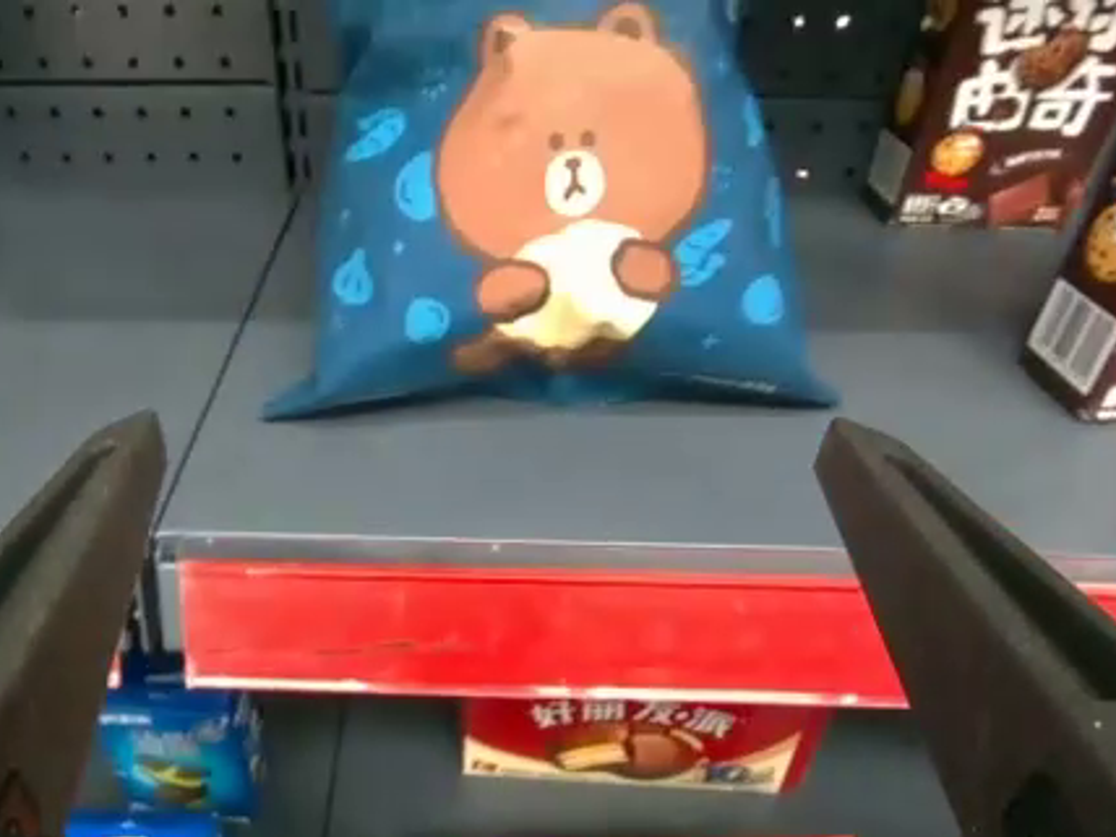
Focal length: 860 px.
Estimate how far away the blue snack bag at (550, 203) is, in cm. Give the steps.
Actual span ≈ 14.2 cm
Opposite edges: (323, 208), (784, 199)
Span in the image = √((784 − 323)² + (208 − 199)²) = 461 px
Distance from the camera = focal length × actual span / span in the image = 860 × 14.2 / 461 = 26.5 cm
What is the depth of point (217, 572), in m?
0.253
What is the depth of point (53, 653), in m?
0.086
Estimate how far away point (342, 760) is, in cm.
63.0
